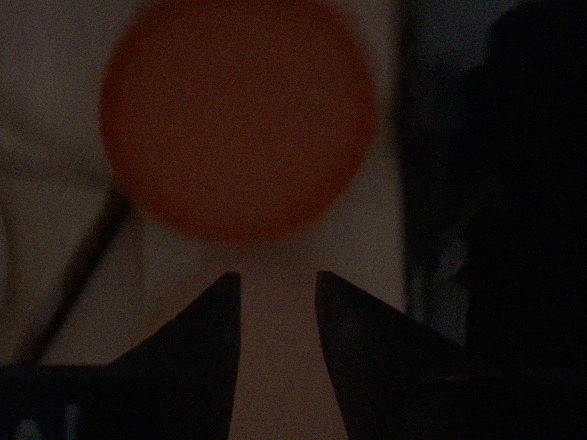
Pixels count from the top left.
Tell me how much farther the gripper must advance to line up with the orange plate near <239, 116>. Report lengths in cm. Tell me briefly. Roughly 21.0 cm ahead of the tips.
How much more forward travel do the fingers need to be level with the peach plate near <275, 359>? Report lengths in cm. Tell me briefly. Around 14.4 cm forward.
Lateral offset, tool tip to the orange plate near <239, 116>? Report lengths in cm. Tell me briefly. Estimate: 1.7 cm left.
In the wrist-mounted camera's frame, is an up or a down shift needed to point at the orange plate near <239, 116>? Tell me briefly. Go up.
